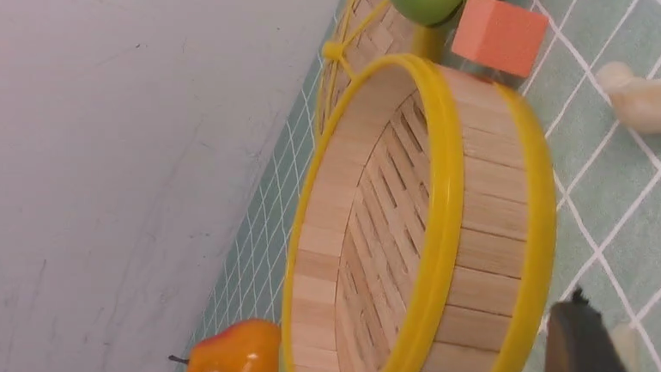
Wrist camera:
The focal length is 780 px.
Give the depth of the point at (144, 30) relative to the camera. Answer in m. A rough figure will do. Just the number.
0.81
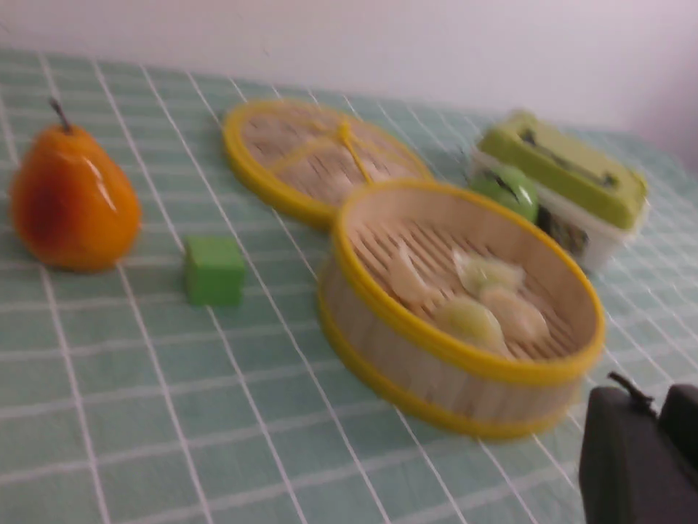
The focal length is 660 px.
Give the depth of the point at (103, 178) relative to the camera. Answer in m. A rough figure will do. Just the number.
0.44
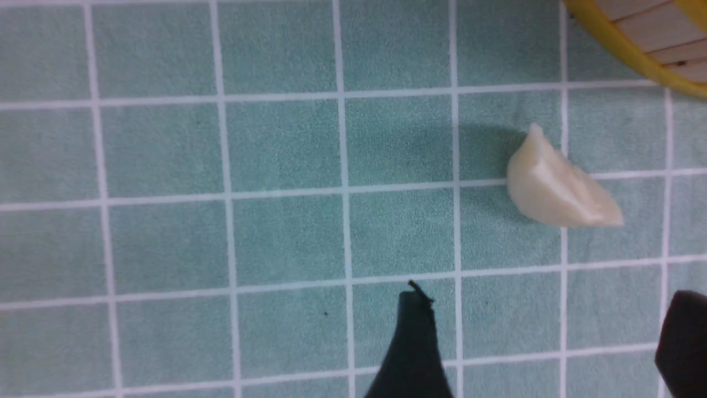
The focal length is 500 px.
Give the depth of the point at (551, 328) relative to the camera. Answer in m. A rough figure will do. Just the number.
0.23
